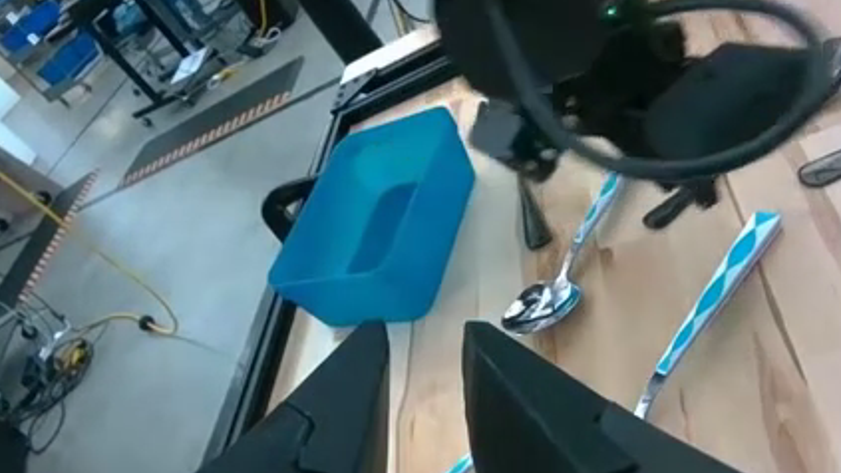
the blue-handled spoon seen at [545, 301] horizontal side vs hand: right
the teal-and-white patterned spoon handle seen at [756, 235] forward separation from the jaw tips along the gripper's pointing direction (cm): 24.1
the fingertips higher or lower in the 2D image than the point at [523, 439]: higher
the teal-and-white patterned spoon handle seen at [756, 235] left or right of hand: right
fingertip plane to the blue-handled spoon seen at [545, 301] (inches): 10.7
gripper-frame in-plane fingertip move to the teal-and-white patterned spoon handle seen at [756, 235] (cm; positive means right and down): [20.7, 6.7]
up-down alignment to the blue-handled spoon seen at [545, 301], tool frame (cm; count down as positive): 12.3
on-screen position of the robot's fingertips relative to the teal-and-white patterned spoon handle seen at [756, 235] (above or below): below
